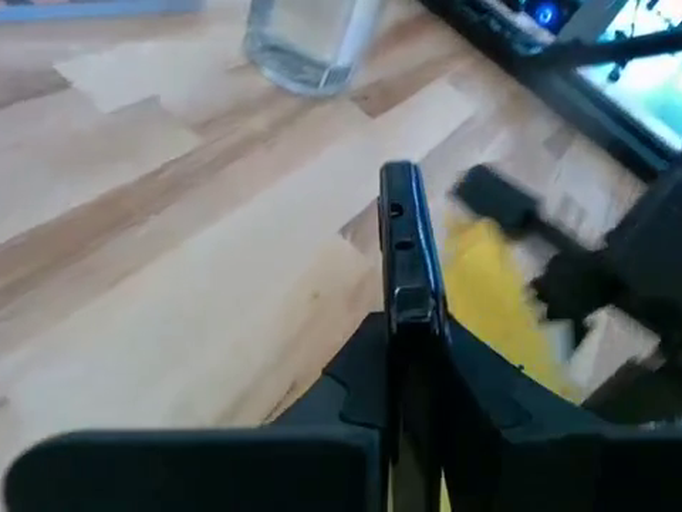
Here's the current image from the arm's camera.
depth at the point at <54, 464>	3.6 cm.
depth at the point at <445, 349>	8.4 cm.
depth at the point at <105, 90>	21.7 cm.
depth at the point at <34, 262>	17.0 cm.
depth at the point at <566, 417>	5.9 cm.
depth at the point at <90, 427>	15.0 cm.
